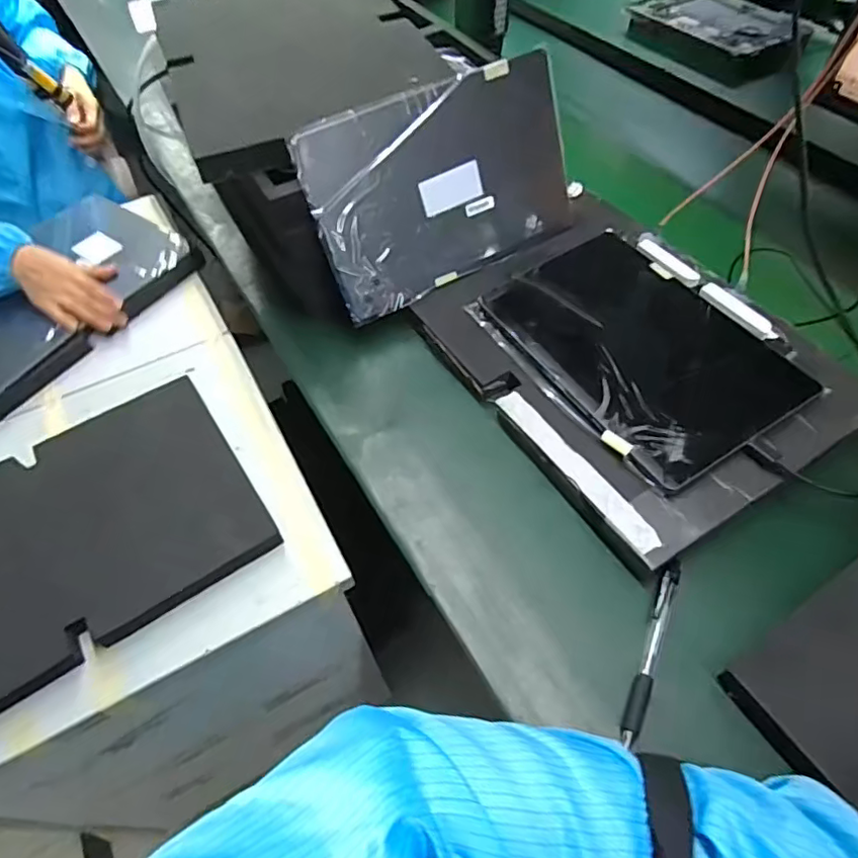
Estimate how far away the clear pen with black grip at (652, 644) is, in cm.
39.6
